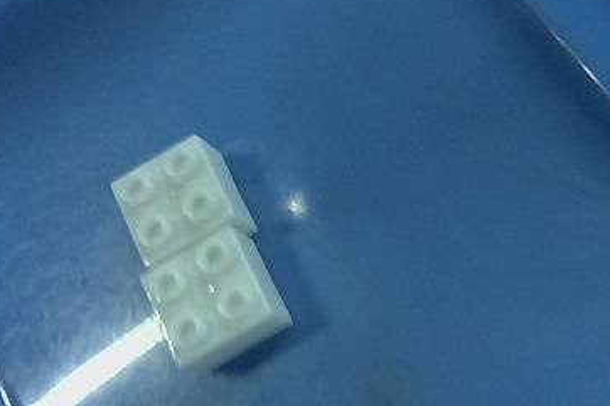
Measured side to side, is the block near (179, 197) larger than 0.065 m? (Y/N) N
